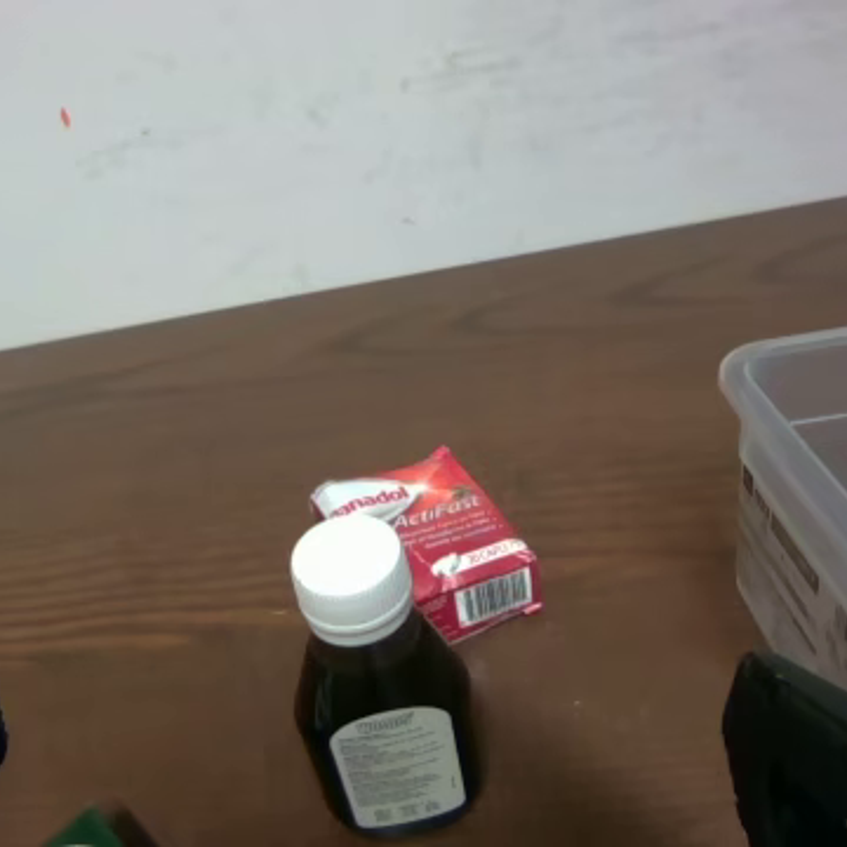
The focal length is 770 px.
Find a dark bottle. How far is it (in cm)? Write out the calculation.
Position in the image: (382, 690)
Edge pixels: (300, 684), (461, 665)
Apparent size = √((461 − 300)² + (684 − 665)²) = 162 px
Physical size ≈ 4.7 cm
Depth = focal length × physical size / apparent size = 770 × 4.7 / 162 = 22.3 cm
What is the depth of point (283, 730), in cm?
28.5
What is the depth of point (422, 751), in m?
0.221
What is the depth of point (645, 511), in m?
0.345
